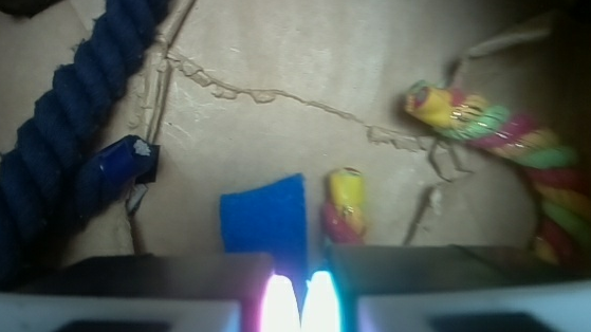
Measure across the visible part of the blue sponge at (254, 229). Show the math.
True size ≈ 2.9 cm
Edges: (221, 232), (305, 227)
Size in pixels = √((305 - 221)² + (232 - 227)²) = 84 px
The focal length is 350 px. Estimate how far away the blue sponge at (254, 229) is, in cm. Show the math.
Depth = focal length · true size / size in pixels = 350 · 2.9 / 84 = 12.1 cm
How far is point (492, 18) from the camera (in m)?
0.134
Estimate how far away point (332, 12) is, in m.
0.129
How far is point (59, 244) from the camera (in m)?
0.120
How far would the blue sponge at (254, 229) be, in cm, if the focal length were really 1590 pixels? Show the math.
Depth = focal length · true size / size in pixels = 1590 · 2.9 / 84 = 54.9 cm
